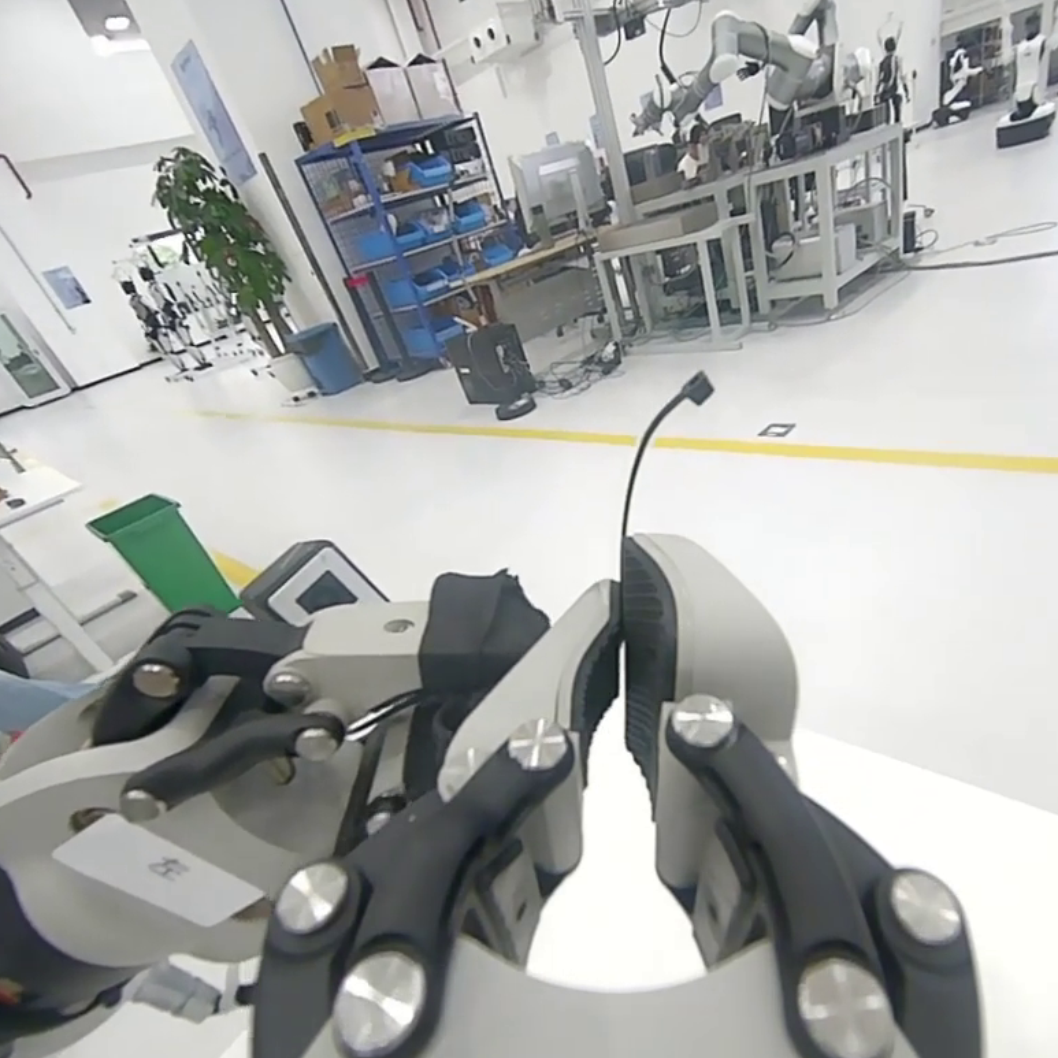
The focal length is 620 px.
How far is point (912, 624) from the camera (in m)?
1.411
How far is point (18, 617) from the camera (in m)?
2.678
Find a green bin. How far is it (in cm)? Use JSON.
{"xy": [148, 529], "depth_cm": 223.7}
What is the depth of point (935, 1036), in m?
0.057
